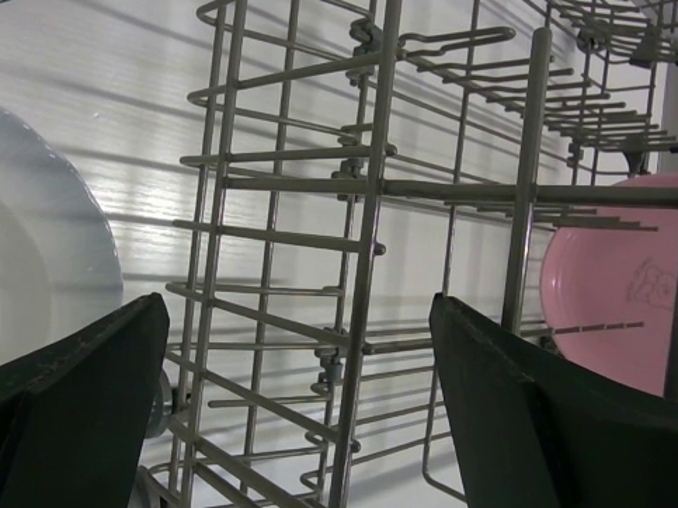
The surface at 233,420 is how far from the surface at 507,240? Roughly is fine.
~320 millimeters
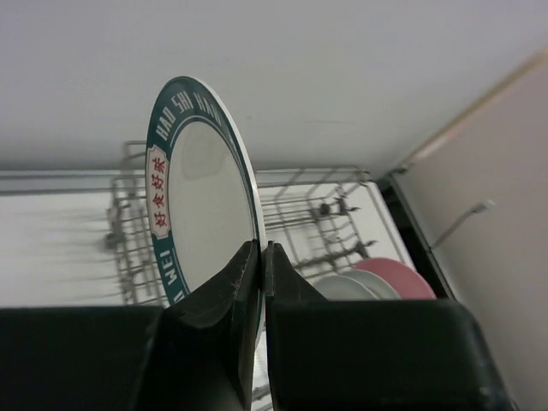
The surface at 518,295 is how far from the surface at 366,86? Roughly is fine.
~694 millimeters
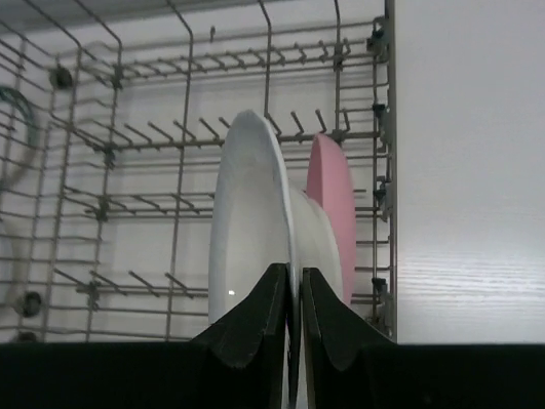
The surface at 101,315 is how far from the surface at 9,7? Roughly is fine.
~539 millimeters
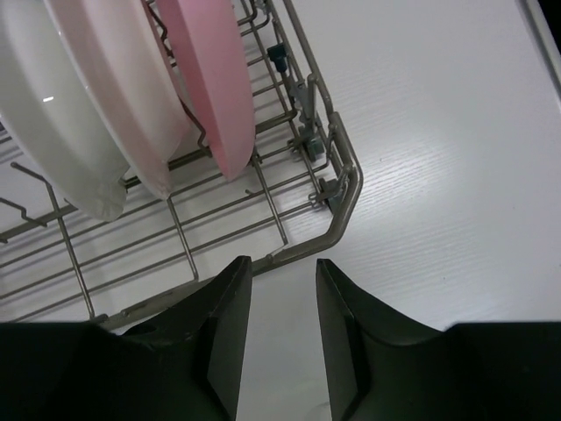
The surface at 325,189 is how far from the surface at 360,237? Roughly is fine.
~59 millimeters
